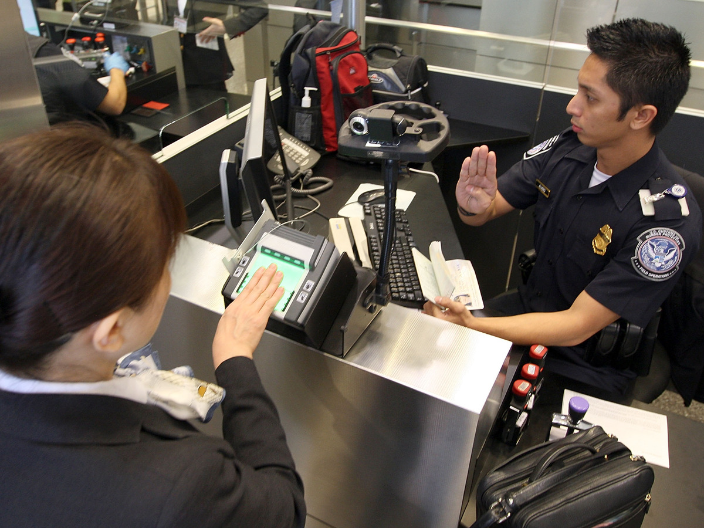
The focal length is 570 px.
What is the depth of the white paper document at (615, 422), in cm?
134.0
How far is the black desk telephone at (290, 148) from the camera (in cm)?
226.0
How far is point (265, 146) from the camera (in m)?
1.439
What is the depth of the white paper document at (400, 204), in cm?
205.3
